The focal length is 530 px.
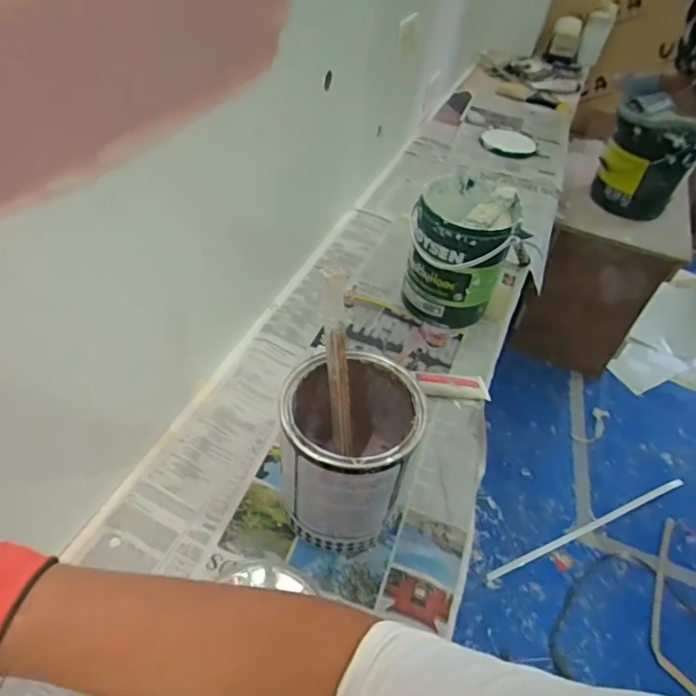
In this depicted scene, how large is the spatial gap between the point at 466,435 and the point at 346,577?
0.290 meters

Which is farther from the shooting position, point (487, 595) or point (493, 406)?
point (493, 406)

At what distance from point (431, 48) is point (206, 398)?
1.262 meters

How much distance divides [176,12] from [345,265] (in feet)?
1.801

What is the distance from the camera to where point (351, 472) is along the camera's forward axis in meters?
0.548

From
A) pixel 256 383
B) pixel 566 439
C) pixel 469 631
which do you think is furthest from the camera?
pixel 566 439

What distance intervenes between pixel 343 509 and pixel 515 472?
58.61 inches

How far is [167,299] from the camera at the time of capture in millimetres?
736

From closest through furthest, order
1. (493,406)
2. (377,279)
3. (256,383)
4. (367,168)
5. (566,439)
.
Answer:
(256,383)
(377,279)
(367,168)
(566,439)
(493,406)

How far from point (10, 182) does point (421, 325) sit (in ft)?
2.324

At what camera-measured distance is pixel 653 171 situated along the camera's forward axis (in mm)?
1728

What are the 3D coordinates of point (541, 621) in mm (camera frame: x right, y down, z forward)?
(545, 772, 1508)

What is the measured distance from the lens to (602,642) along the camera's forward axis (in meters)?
1.485

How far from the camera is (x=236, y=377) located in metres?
0.849

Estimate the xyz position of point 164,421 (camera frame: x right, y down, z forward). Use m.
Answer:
(-0.261, 0.104, 0.762)

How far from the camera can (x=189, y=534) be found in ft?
2.236

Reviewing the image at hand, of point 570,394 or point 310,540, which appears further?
point 570,394

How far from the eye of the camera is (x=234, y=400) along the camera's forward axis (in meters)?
0.824

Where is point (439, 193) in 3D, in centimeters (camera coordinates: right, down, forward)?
(16.4, -27.8, 96.4)

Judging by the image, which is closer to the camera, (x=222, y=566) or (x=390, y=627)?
(x=390, y=627)

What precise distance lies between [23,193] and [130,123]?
0.143 metres

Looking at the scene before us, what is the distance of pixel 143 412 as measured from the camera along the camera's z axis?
2.377ft

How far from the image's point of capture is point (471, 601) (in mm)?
1533
